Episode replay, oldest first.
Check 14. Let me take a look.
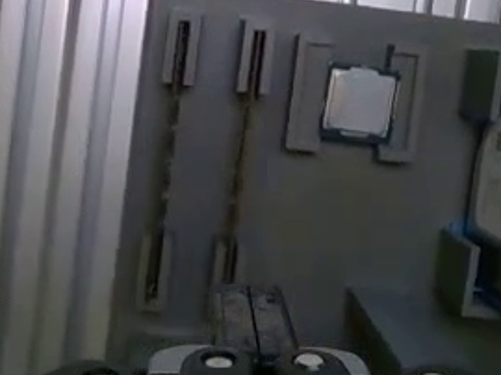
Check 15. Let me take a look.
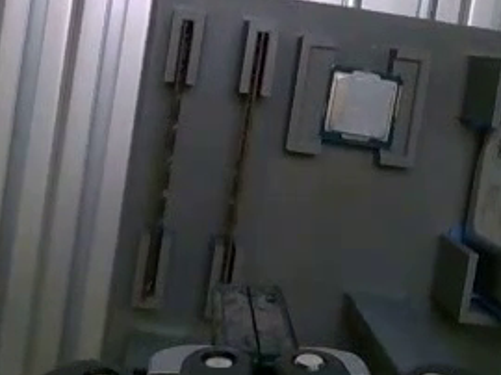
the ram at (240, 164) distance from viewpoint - 36.7 cm
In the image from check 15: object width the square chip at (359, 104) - 3.4 cm
